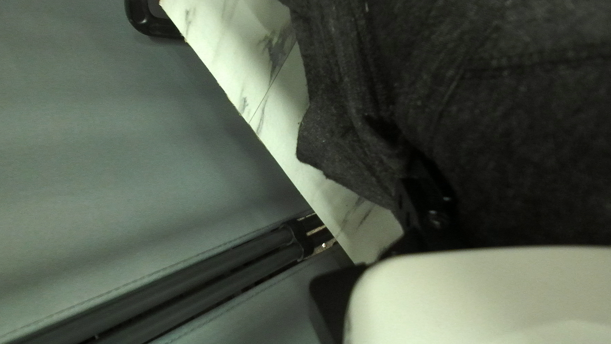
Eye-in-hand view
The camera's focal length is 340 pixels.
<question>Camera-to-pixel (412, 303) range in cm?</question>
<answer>6.7</answer>
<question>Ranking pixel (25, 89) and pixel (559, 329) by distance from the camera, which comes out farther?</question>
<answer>pixel (25, 89)</answer>
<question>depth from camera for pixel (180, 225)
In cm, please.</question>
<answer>36.1</answer>
